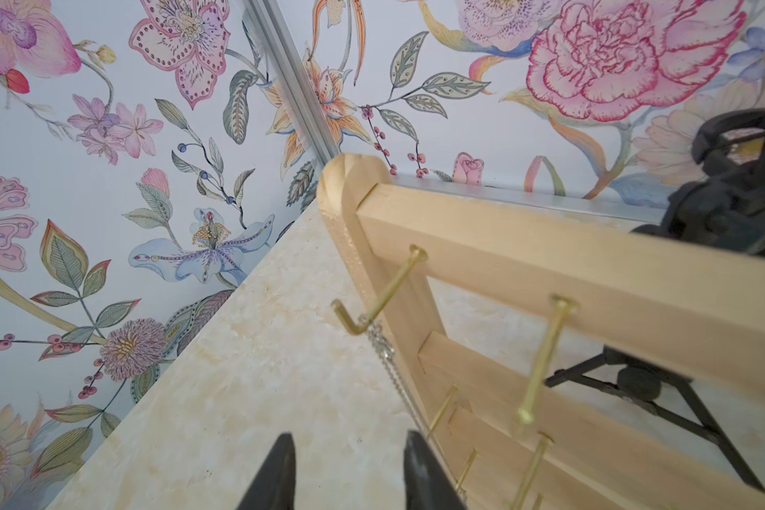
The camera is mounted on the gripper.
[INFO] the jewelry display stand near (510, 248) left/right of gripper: right
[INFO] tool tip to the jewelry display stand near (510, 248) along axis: 1.4 cm
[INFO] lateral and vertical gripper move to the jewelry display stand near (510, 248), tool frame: right 3.8 cm, up 5.2 cm
